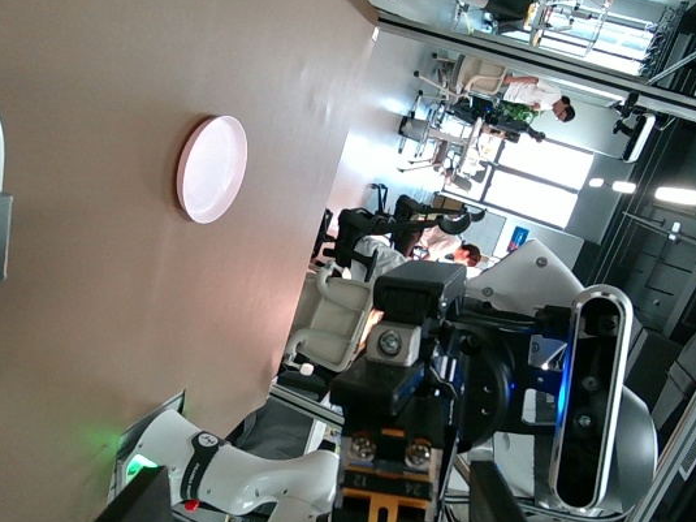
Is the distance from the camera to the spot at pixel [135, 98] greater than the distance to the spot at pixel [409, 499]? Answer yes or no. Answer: yes
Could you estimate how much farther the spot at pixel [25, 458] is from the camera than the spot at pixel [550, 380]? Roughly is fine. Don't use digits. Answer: forty centimetres
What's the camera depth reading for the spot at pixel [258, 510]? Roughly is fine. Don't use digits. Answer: ninety-nine centimetres
